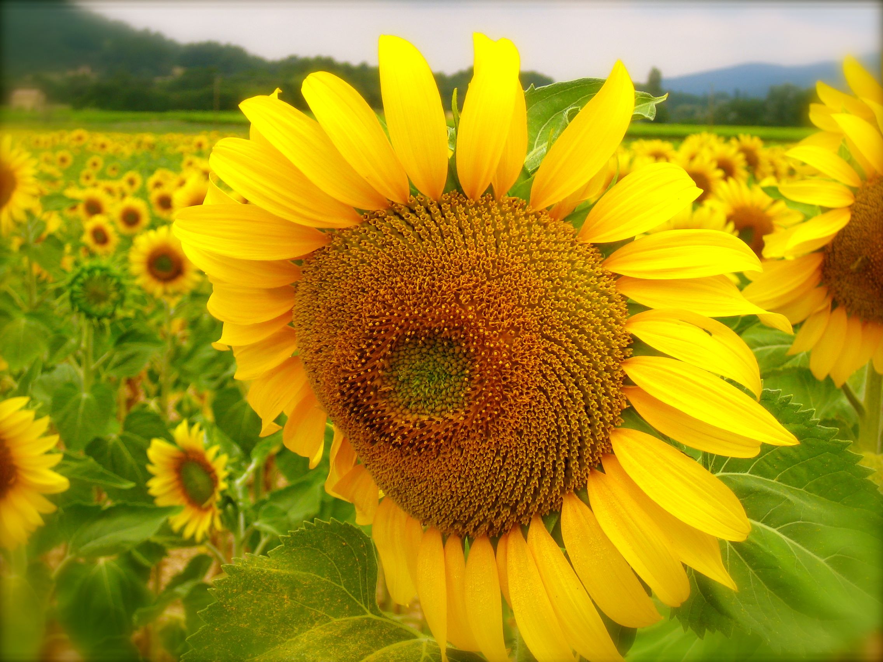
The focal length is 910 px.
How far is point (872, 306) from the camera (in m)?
0.564
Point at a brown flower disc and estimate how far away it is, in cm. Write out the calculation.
Position in the image: (465, 357)
Endpoints: (365, 216), (569, 489)
Size in pixels = sqrt((569 - 365)^2 + (489 - 216)^2) = 341 px
Real size ≈ 14.7 cm
Distance = focal length * real size / size in pixels = 910 * 14.7 / 341 = 39.2 cm
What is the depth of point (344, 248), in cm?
41.0
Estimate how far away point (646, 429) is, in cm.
39.1
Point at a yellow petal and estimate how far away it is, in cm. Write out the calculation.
Position in the image: (705, 397)
Endpoints: (626, 360), (796, 441)
Size in pixels = sqrt((796 - 626)^2 + (441 - 360)^2) = 188 px
Real size ≈ 7.6 cm
Distance = focal length * real size / size in pixels = 910 * 7.6 / 188 = 36.8 cm
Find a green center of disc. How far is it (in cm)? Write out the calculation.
Position in the image: (427, 376)
Endpoints: (383, 380), (468, 372)
Size in pixels = sqrt((468 - 383)^2 + (380 - 372)^2) = 85 px
Real size ≈ 3.7 cm
Distance = focal length * real size / size in pixels = 910 * 3.7 / 85 = 39.6 cm
